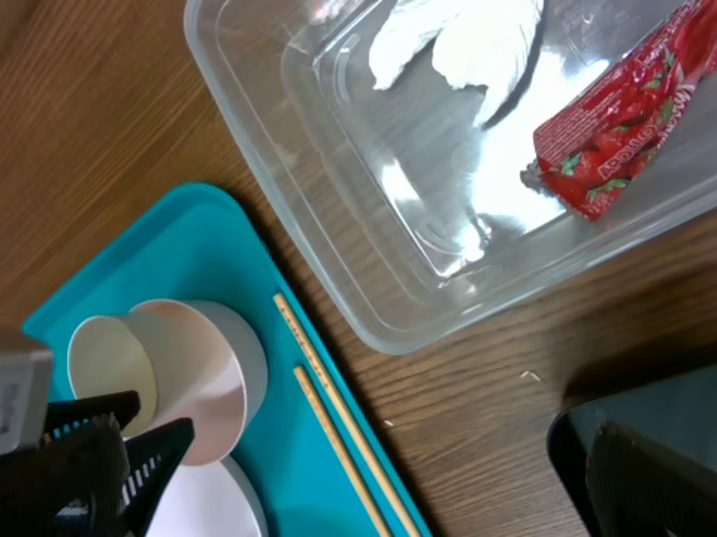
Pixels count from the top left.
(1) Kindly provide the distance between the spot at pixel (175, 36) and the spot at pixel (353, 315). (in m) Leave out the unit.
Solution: 0.264
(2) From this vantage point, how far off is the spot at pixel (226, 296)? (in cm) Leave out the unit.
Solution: 35.9
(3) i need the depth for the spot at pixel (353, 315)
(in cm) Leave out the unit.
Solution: 20.6
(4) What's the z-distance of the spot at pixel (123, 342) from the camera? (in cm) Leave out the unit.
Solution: 28.3
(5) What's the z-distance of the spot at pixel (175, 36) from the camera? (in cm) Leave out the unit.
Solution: 34.3
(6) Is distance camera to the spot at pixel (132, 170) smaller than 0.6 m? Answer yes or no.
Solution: yes
